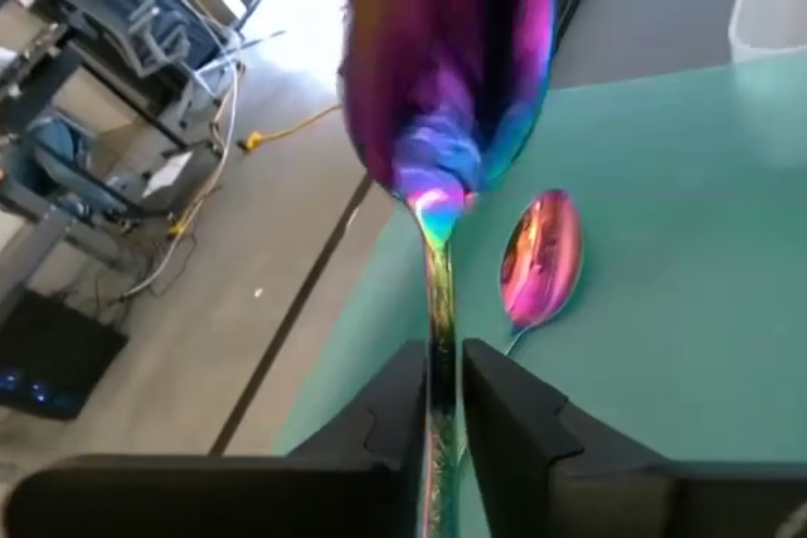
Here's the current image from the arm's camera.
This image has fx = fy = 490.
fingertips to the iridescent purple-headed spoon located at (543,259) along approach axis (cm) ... 11.4
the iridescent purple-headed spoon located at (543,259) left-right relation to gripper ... right
